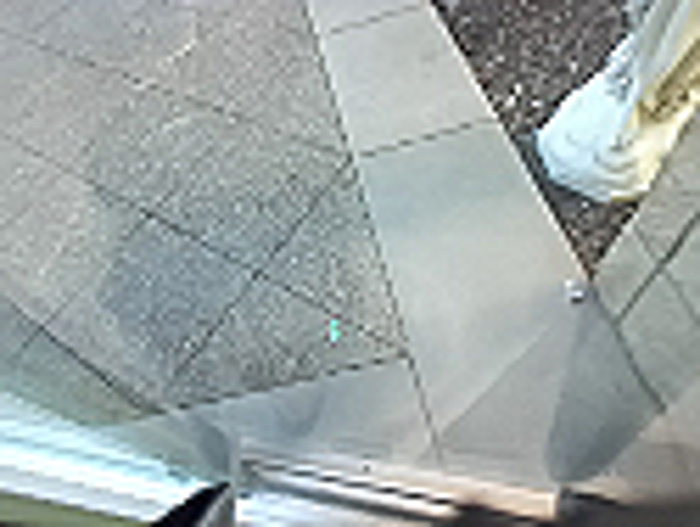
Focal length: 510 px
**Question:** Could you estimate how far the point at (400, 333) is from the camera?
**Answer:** Approximately 1055 mm.

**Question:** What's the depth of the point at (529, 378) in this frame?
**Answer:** Its depth is about 973 mm.

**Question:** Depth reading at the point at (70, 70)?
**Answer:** Somewhere near 1651 mm.

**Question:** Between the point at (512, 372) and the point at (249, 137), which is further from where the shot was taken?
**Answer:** The point at (249, 137), it's more distant.

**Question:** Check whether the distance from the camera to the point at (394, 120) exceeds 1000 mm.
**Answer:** yes

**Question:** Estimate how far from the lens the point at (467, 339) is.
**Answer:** Roughly 1022 mm from the viewpoint.

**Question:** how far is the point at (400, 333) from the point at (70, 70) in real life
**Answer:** My estimate is 1444 mm.

